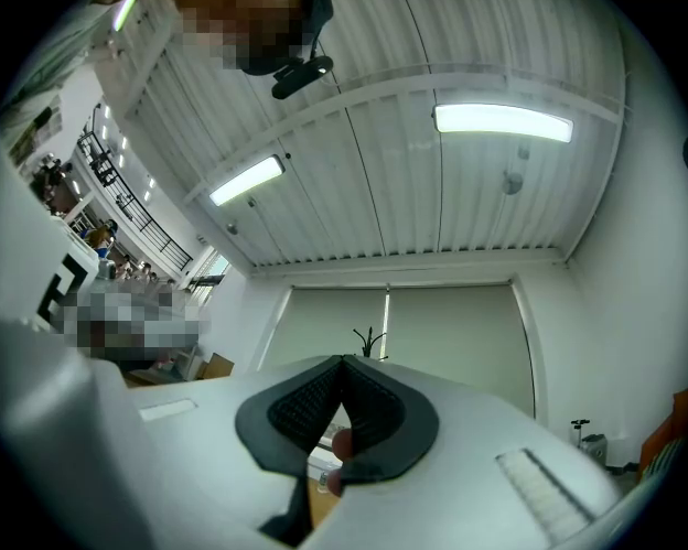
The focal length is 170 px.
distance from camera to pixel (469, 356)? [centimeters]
~140.1 centimeters.

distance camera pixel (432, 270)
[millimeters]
~2006 millimeters.

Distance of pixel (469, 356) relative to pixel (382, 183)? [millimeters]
~1989 millimeters.

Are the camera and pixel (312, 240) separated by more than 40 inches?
Yes.

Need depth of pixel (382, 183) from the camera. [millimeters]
~1489 millimeters.

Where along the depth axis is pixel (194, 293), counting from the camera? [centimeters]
~491.8 centimeters.

